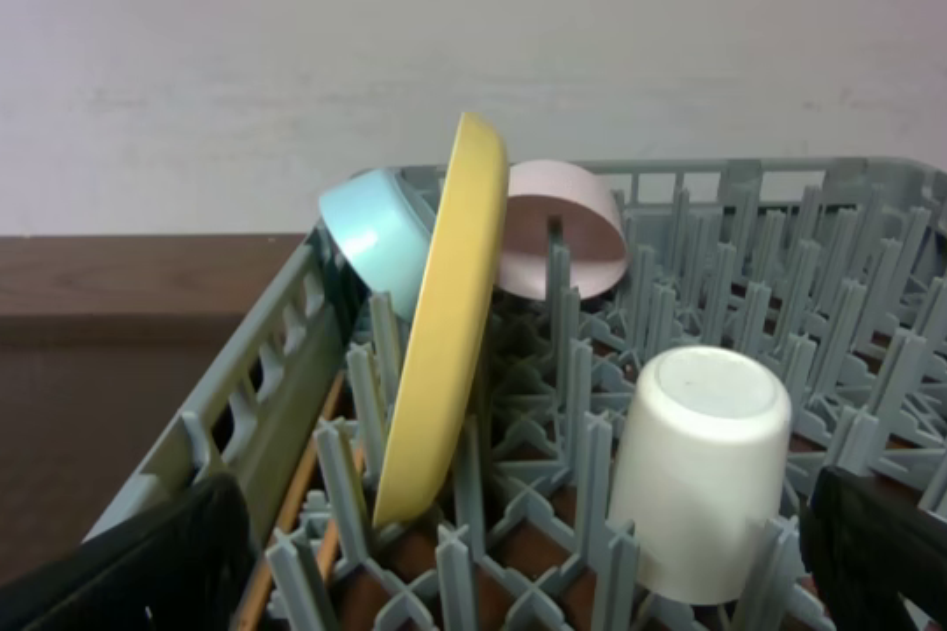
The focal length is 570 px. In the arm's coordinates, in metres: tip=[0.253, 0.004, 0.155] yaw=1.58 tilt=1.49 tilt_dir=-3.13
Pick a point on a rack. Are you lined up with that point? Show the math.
Rack: at (242, 440)
Going straight down, the gripper lands: below the picture
Offset right in the picture ≈ -0.128 m
Offset up in the picture ≈ 0.129 m
Picture right, in the arm's axes = (cos(yaw), sin(yaw)) = (cos(1.58), sin(1.58)) = (-0.009, 1.000)
Picture up, in the arm's axes = (-sin(yaw), cos(yaw)) = (-1.000, -0.009)
Move = offset right * picture right + offset up * picture up = -0.128 * (-0.009, 1.000) + 0.129 * (-1.000, -0.009) = (-0.128, -0.129) m
New position = tip + move = (0.253, 0.004) + (-0.128, -0.129) = (0.125, -0.125) m
Distance to move = sqrt((-0.128)^2 + (-0.129)^2) = 0.182 m
Lined up (within 0.02 m)? 0.182 >= 0.02, so no
